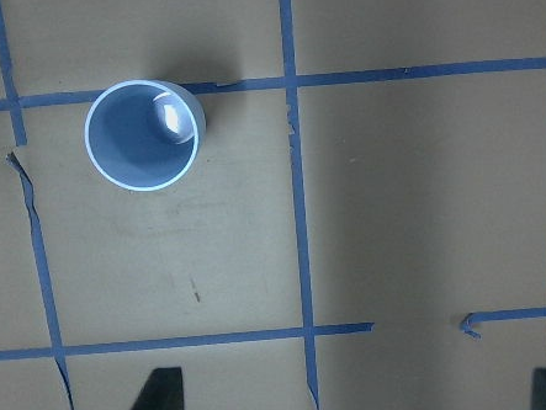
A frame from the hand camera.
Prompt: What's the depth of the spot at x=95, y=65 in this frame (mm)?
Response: 494

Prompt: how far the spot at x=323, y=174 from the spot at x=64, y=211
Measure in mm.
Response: 237

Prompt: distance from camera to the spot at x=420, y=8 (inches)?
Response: 18.5

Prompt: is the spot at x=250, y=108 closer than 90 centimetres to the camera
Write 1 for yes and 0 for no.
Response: 1

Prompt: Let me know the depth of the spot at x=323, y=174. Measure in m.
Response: 0.513

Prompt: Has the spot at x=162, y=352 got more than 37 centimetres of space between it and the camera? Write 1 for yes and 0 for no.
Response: 1

